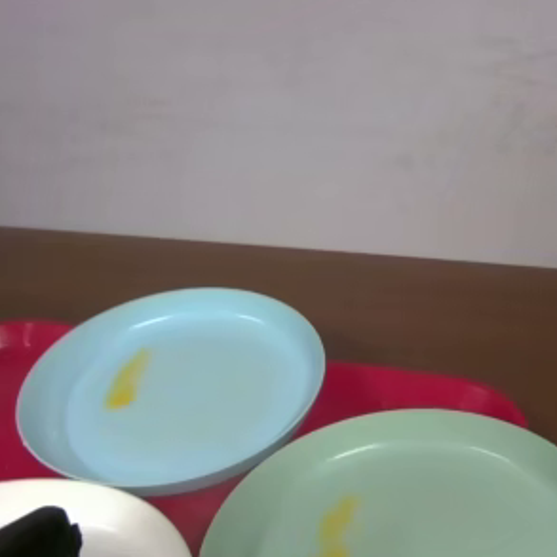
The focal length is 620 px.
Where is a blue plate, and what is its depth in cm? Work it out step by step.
Pixel: (168, 394)
Edge pixels: (20, 426), (324, 359)
Size in the image = √((324 - 20)² + (426 - 359)²) = 311 px
Real size ≈ 18.3 cm
Distance = focal length × real size / size in the image = 620 × 18.3 / 311 = 36.5 cm
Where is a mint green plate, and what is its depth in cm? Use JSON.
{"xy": [417, 538], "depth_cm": 29.8}
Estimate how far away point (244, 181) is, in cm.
63.3
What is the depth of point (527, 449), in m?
0.325
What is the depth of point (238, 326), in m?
0.454
